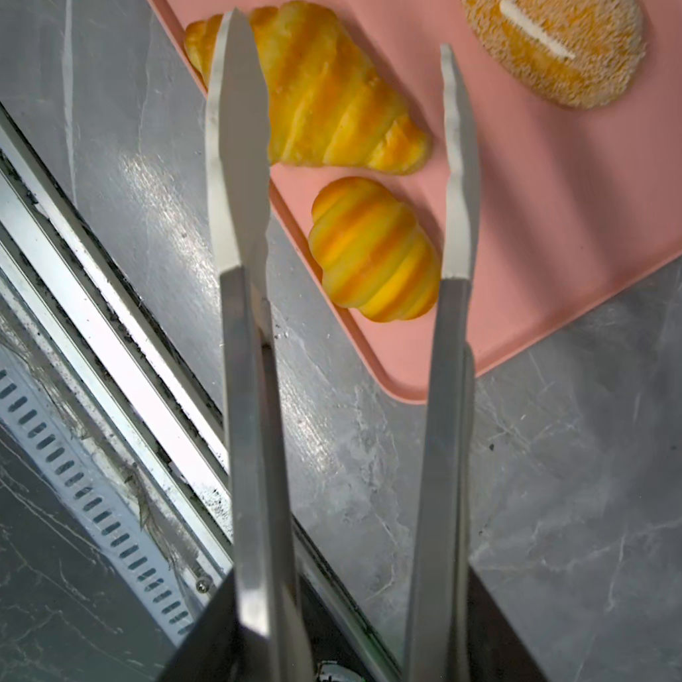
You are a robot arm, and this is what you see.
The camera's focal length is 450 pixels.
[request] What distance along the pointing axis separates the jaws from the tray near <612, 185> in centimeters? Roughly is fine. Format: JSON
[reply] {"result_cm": 22}
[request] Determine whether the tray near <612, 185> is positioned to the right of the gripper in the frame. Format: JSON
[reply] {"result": true}
